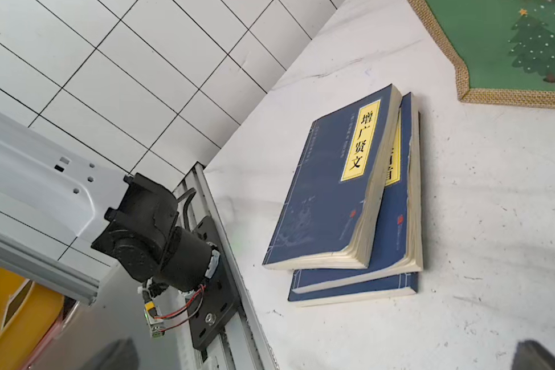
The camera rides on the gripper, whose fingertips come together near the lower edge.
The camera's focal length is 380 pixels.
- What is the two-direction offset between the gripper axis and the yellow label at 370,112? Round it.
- right 0.05 m and down 0.07 m
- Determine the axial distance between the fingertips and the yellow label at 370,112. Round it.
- approx. 0.32 m
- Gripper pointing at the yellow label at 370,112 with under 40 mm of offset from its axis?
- no
